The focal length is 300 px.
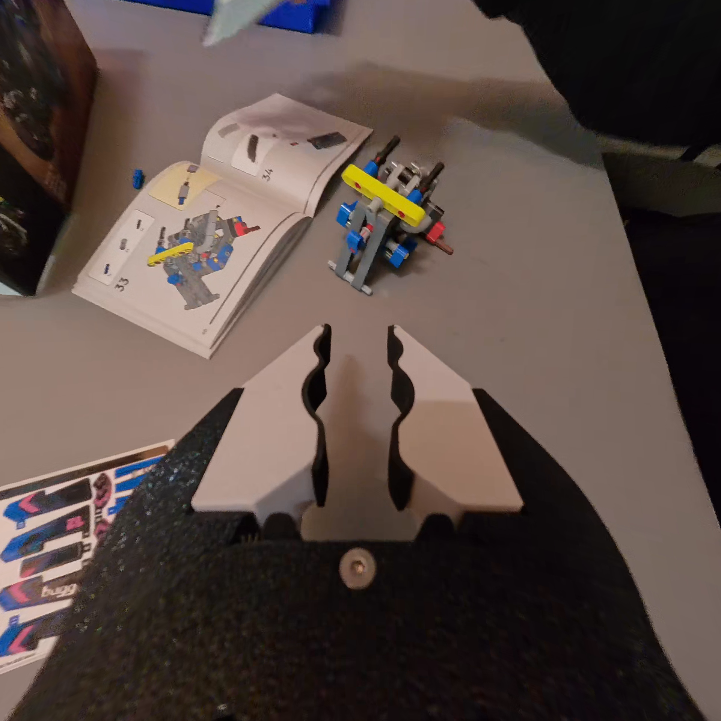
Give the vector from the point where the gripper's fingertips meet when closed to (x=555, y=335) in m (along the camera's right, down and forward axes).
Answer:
(0.143, -0.004, 0.070)

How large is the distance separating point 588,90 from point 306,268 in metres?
0.267

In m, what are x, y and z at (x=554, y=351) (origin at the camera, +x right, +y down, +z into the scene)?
(0.139, -0.007, 0.218)

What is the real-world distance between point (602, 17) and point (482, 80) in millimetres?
165

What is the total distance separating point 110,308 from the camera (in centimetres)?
19.6

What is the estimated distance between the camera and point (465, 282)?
0.233m

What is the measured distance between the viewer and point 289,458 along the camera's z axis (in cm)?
7.3

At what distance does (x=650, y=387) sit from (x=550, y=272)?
0.355 feet

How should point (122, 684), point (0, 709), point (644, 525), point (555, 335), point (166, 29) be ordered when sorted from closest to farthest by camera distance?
point (122, 684)
point (0, 709)
point (644, 525)
point (555, 335)
point (166, 29)

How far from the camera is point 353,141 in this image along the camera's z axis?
27.4 centimetres

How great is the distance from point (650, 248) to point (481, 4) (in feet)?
0.763

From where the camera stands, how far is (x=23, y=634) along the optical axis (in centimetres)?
13.4

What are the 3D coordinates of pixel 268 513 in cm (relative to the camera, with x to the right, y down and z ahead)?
(-1.9, 3.2, 6.3)

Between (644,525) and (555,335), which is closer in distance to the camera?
(644,525)

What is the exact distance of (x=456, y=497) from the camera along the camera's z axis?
6.5 cm

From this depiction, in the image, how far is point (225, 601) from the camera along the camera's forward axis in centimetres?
4.6

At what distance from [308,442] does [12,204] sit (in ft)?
0.798

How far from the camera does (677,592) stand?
0.166 m

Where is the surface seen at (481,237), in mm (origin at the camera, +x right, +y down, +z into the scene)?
(101, -103, 253)

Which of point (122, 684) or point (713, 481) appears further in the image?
point (713, 481)

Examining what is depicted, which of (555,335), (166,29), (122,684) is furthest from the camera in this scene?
(166,29)

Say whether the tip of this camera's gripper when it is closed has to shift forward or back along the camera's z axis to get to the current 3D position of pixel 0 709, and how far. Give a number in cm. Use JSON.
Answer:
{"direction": "back", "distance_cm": 2.8}

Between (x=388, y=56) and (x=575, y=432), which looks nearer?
(x=575, y=432)

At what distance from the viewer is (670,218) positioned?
0.282m

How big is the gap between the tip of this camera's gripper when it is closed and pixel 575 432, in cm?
15.7

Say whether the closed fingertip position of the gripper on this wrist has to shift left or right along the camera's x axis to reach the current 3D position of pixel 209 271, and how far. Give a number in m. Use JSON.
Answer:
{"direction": "left", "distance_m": 0.100}

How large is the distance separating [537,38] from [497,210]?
119mm
